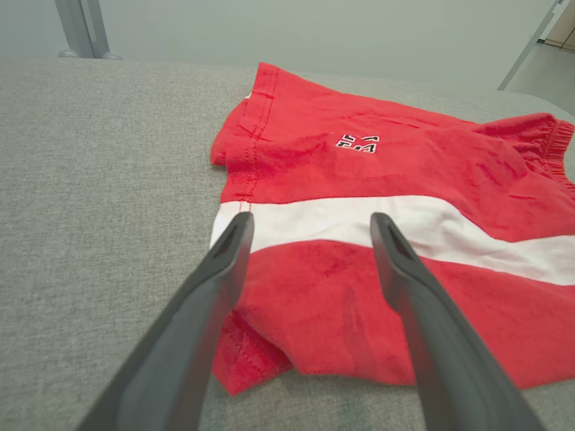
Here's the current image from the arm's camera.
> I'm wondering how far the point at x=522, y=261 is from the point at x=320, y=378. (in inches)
5.3 in
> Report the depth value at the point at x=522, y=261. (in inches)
6.4 in
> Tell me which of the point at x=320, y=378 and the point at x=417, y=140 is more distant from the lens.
the point at x=417, y=140
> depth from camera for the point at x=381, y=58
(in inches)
24.7 in
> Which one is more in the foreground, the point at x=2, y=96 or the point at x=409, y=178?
the point at x=409, y=178
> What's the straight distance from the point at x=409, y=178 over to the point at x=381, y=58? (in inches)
23.2 in
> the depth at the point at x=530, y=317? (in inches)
5.6 in
